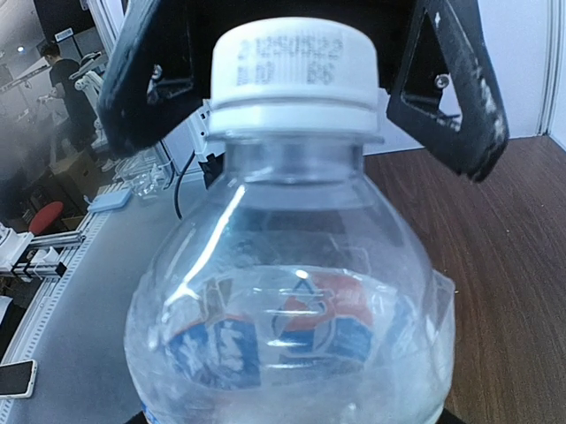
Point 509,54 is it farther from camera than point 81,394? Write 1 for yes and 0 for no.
1
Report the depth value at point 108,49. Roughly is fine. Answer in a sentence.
It's about 53 centimetres away.
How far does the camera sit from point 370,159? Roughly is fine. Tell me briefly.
62 centimetres from the camera.
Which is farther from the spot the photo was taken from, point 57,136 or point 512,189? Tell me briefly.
Looks like point 57,136.
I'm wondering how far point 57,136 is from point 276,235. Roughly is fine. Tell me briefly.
Just about 362 centimetres.
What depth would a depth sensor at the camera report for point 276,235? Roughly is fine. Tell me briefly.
Roughly 8 centimetres.
